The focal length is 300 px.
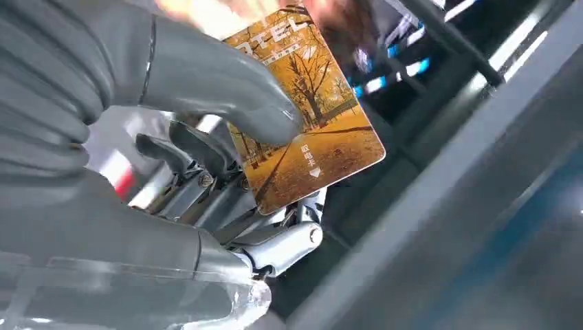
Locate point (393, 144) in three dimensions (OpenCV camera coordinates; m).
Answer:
(1.134, -0.250, 3.317)

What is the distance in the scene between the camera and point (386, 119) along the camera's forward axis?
3305 millimetres

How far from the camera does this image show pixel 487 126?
313.3 cm

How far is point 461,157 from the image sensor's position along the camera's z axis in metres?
3.148

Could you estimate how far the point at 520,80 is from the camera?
10.189 ft

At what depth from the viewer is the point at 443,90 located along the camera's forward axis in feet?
10.720

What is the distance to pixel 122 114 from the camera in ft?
3.165

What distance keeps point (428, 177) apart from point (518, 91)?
1301mm

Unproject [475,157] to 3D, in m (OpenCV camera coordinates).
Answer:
(1.946, -0.106, 3.134)

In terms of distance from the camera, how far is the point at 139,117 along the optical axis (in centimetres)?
96.7

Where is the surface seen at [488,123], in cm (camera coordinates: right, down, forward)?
(208.7, -46.5, 313.4)

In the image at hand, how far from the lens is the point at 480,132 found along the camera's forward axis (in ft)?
10.296

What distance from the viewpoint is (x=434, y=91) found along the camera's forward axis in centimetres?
327.1
